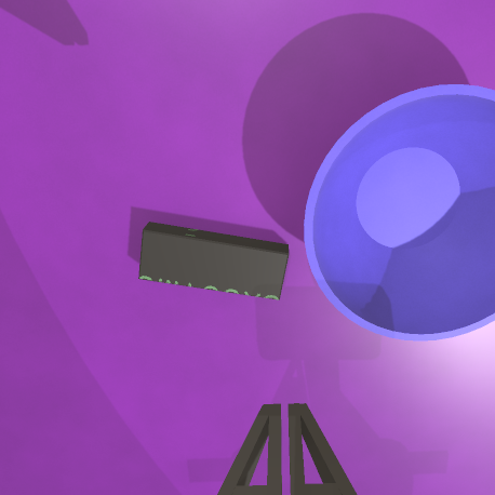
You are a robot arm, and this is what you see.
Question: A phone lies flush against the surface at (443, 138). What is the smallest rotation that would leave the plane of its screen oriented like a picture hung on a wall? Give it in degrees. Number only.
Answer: 42

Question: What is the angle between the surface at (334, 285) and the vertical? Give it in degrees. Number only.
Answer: 18

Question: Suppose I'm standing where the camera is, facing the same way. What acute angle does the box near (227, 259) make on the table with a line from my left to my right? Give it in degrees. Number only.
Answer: 9

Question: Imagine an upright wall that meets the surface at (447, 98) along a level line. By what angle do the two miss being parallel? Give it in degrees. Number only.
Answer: 19

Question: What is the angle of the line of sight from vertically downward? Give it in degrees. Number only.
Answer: 22

